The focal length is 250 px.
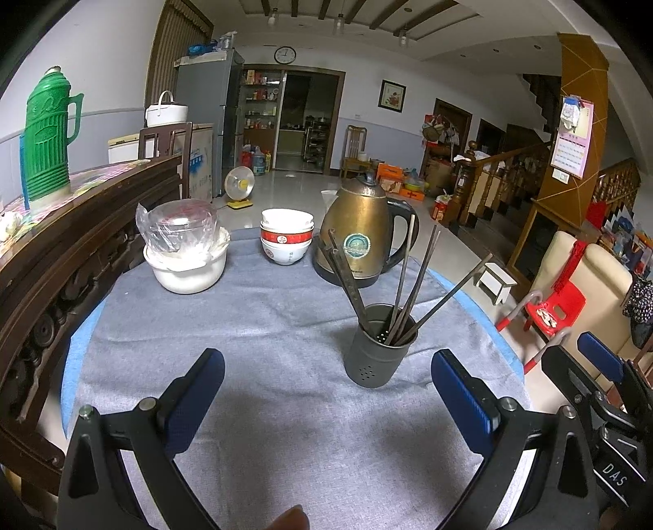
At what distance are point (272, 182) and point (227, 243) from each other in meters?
3.375

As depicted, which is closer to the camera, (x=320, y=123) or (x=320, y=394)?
(x=320, y=394)

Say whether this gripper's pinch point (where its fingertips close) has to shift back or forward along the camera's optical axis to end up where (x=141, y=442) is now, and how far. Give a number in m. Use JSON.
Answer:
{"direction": "back", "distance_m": 0.086}

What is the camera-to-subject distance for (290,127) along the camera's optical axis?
420.3cm

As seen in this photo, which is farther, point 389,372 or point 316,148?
point 316,148

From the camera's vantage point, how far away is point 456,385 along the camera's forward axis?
0.269 ft

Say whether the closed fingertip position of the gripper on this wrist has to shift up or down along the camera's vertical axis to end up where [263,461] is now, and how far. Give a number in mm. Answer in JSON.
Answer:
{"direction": "down", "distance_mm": 176}

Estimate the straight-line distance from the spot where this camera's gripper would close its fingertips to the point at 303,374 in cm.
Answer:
23.7

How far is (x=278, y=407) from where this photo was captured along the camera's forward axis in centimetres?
29.0

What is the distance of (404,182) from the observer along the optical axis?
403.3 centimetres

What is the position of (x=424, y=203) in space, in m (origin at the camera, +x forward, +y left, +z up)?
(3.889, -1.670, 1.292)

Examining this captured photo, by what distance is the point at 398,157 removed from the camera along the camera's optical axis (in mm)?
4321

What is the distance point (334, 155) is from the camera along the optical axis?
4240 millimetres

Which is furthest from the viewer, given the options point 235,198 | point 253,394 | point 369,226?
point 235,198

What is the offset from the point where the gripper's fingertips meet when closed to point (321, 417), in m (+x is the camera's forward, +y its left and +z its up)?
(0.158, 0.005, -0.143)

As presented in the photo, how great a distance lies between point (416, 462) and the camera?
0.793ft

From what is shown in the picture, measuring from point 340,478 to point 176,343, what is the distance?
0.308m

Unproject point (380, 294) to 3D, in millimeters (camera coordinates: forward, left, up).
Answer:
(534, -118, -31)

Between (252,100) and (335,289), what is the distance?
4.571 meters

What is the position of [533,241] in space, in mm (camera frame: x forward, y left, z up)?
(1730, -1939, 358)

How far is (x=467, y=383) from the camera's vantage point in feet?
0.256

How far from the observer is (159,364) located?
0.983 feet

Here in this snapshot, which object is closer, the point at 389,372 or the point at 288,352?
the point at 389,372

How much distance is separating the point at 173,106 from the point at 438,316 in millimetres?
1897

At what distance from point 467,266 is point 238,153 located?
3349mm

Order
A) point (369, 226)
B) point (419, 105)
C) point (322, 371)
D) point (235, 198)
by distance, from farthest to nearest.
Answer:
point (419, 105)
point (235, 198)
point (369, 226)
point (322, 371)

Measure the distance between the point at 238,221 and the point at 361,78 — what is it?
3567mm
